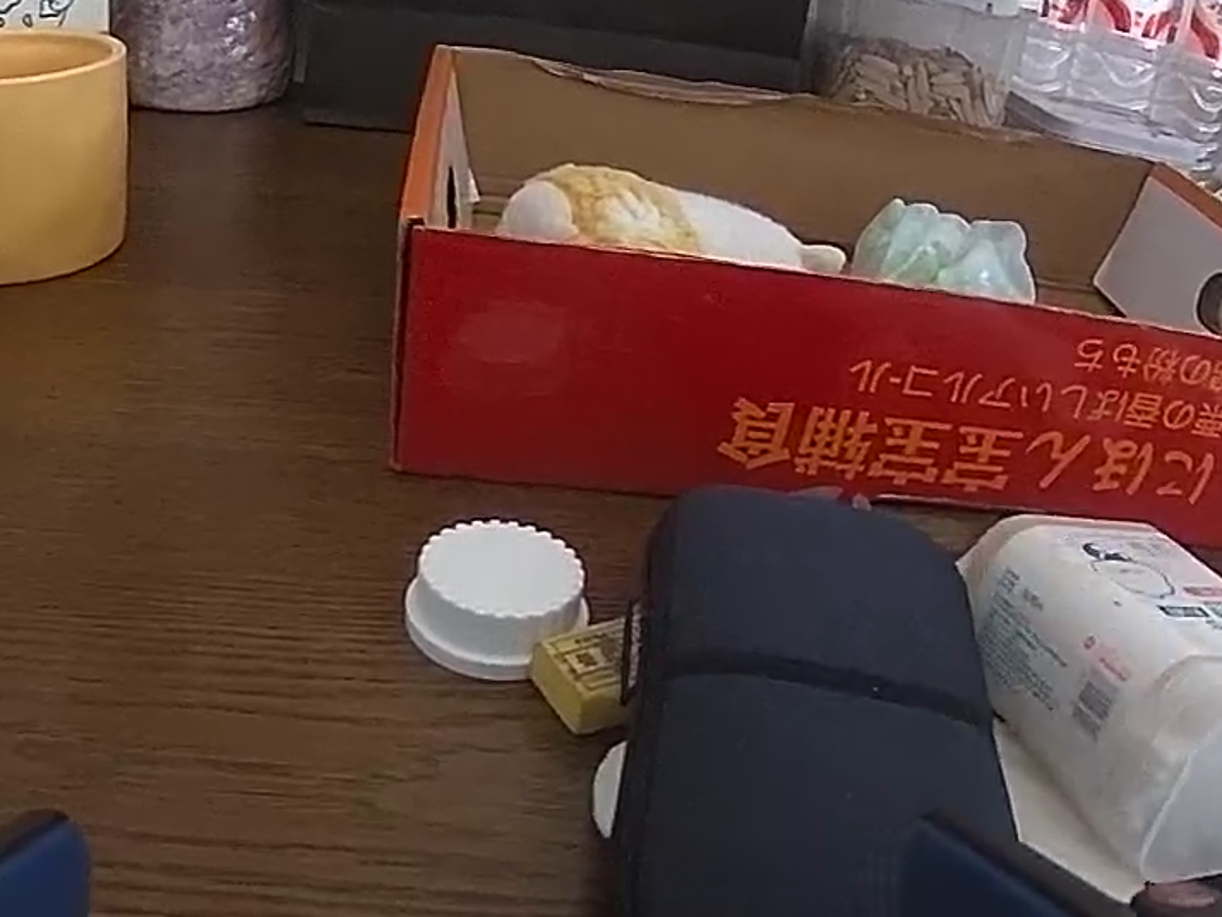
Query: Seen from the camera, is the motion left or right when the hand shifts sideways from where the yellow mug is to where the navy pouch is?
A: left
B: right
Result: B
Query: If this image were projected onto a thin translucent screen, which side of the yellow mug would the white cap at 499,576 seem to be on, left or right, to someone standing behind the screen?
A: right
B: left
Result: B
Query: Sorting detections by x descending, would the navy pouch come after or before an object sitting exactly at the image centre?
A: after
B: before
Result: B
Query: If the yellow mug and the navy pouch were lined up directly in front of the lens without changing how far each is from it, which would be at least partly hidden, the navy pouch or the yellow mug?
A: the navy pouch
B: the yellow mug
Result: B
